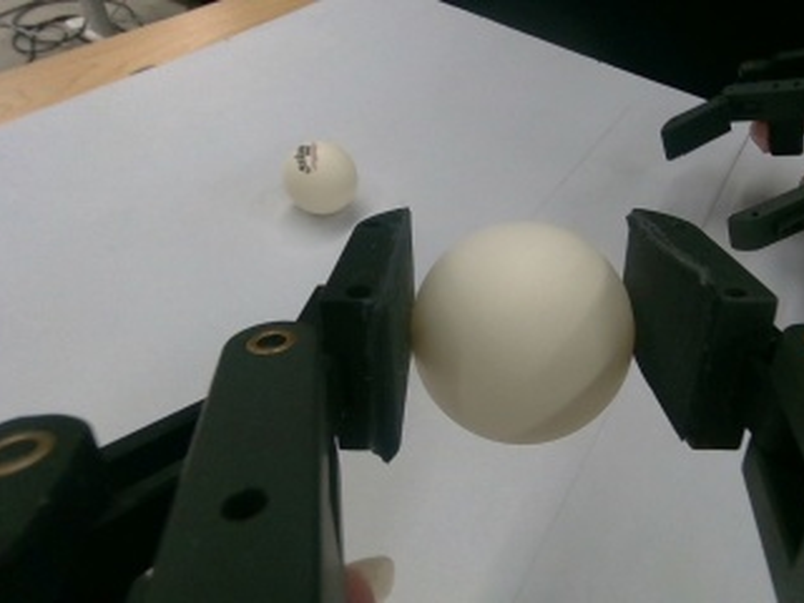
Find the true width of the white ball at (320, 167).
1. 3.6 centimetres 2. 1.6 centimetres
1. 3.6 centimetres
